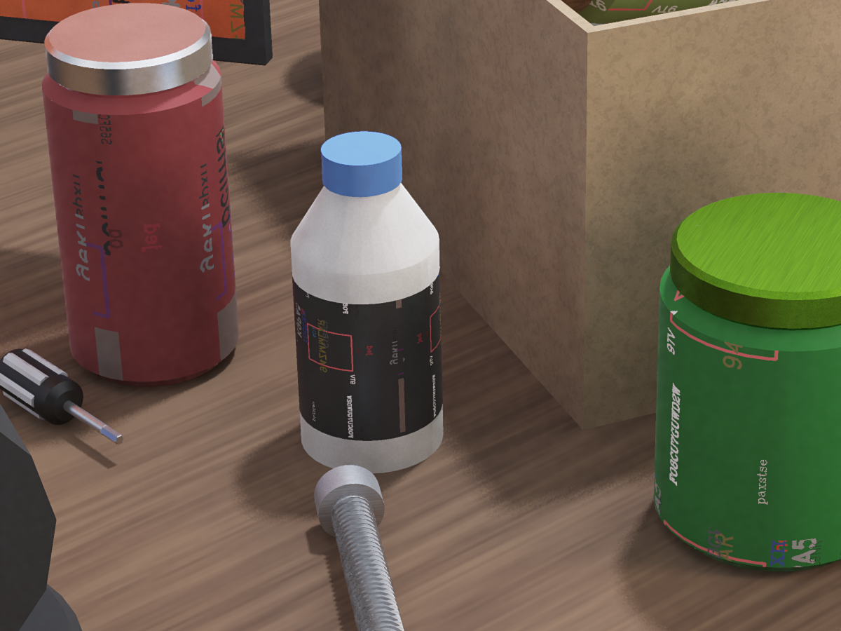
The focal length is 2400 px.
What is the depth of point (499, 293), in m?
1.013
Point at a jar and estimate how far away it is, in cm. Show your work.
Position in the image: (141, 193)
Opposite edges: (54, 201), (228, 188)
Size in the image = sqrt((228 - 54)^2 + (201 - 188)^2) = 174 px
Real size: about 7.0 cm
Depth = focal length * real size / size in the image = 2400 * 7.0 / 174 = 96.6 cm
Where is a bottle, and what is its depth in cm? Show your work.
Position in the image: (367, 313)
Opposite edges: (361, 131), (371, 472)
Size in the image = sqrt((371 - 361)^2 + (472 - 131)^2) = 341 px
Real size: about 13.3 cm
Depth = focal length * real size / size in the image = 2400 * 13.3 / 341 = 93.6 cm
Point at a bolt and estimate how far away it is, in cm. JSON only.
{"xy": [359, 543], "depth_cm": 85.6}
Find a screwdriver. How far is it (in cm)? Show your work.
Position in the image: (46, 391)
Opposite edges: (47, 421), (74, 381)
Size in the image = sqrt((74 - 47)^2 + (421 - 381)^2) = 48 px
Real size: about 1.9 cm
Depth = focal length * real size / size in the image = 2400 * 1.9 / 48 = 95.0 cm
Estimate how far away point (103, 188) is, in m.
0.945
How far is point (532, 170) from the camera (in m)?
0.951
